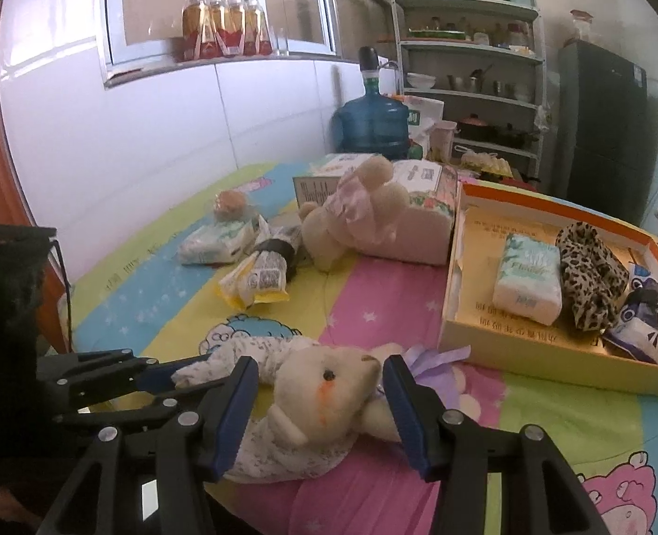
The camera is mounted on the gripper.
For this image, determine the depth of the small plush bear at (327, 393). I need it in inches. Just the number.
4.4
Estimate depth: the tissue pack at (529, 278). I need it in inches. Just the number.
6.6
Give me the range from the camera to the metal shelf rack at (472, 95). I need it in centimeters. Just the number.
151.4
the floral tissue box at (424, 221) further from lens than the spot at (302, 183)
No
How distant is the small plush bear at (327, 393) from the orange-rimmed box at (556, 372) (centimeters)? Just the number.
14.1
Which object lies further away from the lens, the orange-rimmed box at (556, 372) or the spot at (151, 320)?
spot at (151, 320)
